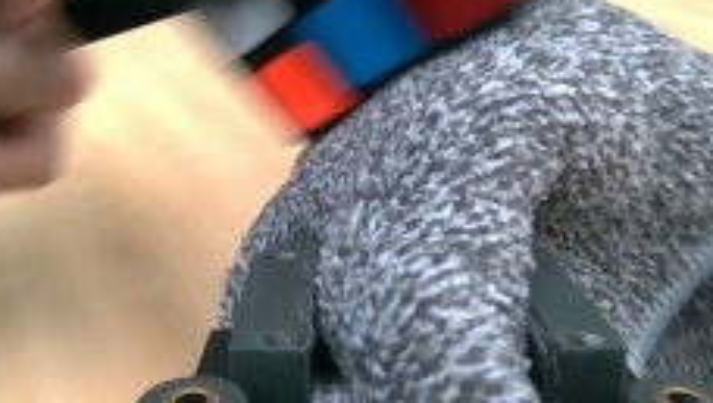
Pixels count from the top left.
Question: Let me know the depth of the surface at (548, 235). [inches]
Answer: 3.9in

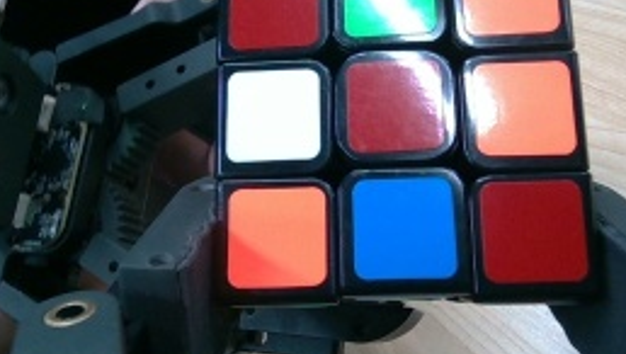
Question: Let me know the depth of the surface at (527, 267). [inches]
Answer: 2.9in

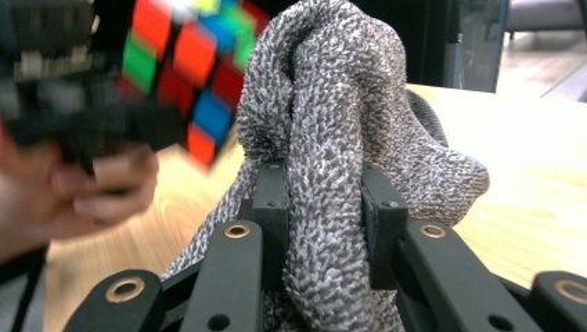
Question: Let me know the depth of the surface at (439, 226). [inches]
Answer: 2.9in

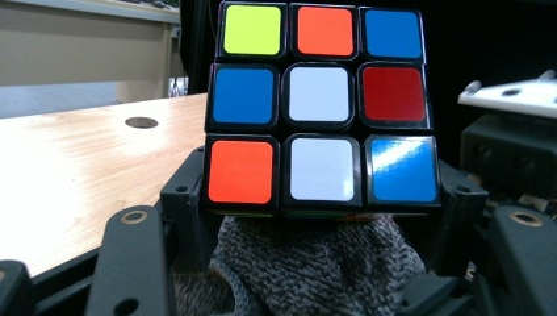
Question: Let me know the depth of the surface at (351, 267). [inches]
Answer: 4.4in

